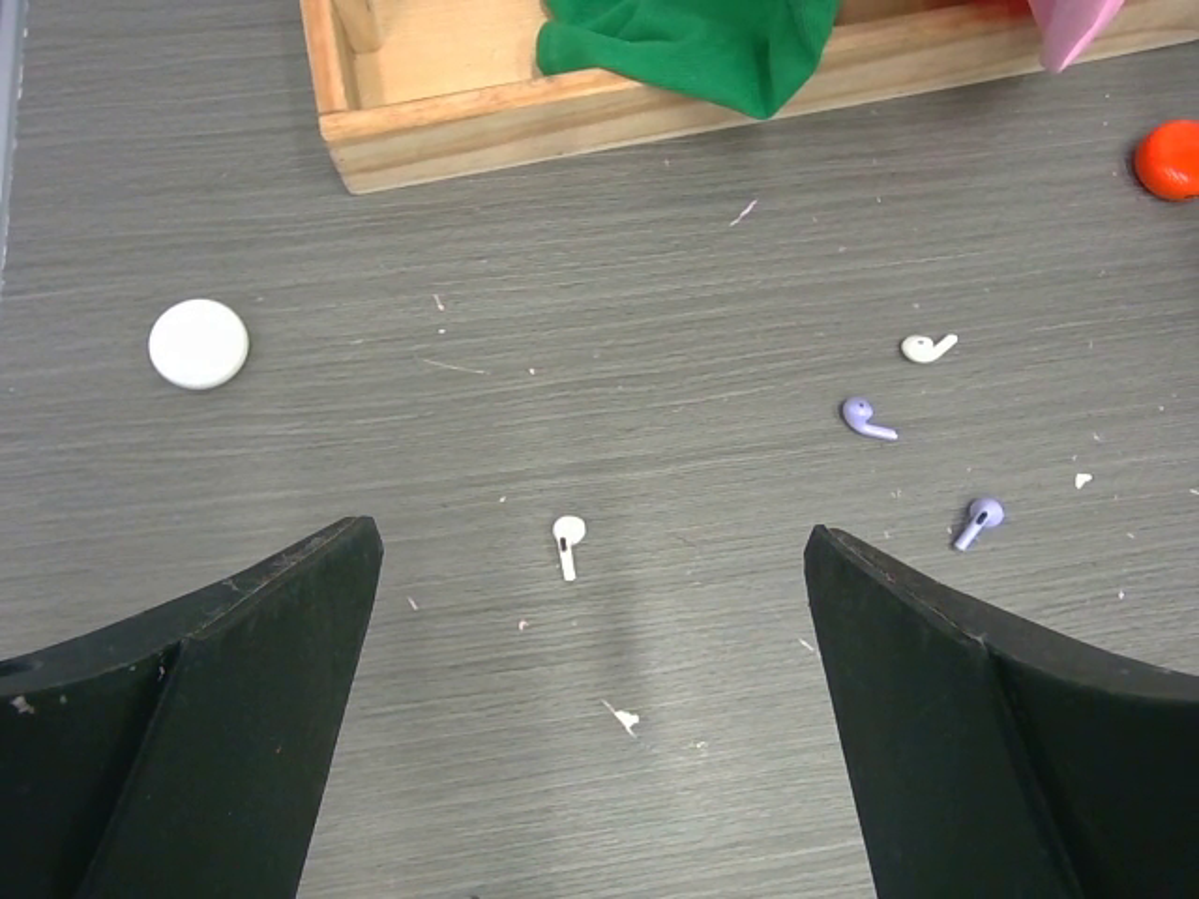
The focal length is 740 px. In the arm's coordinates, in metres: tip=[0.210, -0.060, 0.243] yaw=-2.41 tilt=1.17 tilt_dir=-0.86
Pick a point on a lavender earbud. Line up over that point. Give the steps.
Lavender earbud: pixel (855, 411)
Where the gripper would land: (578, 614)
Offset right in the picture ≈ 0.147 m
Offset up in the picture ≈ 0.107 m
Picture right, in the arm's axes = (cos(yaw), sin(yaw)) = (cos(-2.41), sin(-2.41)) = (-0.744, -0.668)
Picture up, in the arm's axes = (-sin(yaw), cos(yaw)) = (0.668, -0.744)
Move = offset right · picture right + offset up · picture up = 0.147 · (-0.744, -0.668) + 0.107 · (0.668, -0.744) = (-0.038, -0.178) m
Target = tip + move = (0.210, -0.060) + (-0.038, -0.178) = (0.172, -0.238) m
Length of the move = √((-0.038)² + (-0.178)²) = 0.182 m
Lined up before the move (within 0.02 m)? 0.182 ≥ 0.02, so no
